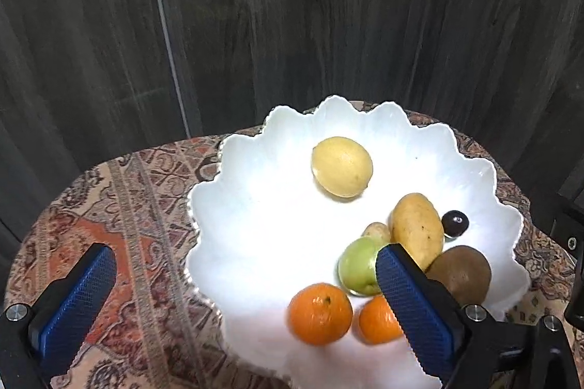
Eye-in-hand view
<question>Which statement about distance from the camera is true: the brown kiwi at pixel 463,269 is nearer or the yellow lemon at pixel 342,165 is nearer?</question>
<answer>the brown kiwi is nearer</answer>
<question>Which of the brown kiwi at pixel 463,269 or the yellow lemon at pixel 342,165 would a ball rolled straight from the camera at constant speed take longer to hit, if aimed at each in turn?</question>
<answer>the yellow lemon</answer>
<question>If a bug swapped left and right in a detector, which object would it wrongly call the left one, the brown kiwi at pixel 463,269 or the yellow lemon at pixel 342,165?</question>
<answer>the brown kiwi</answer>
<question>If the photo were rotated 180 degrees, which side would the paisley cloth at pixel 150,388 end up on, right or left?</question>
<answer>right</answer>
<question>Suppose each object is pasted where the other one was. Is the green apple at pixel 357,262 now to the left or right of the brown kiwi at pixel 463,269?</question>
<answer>right</answer>
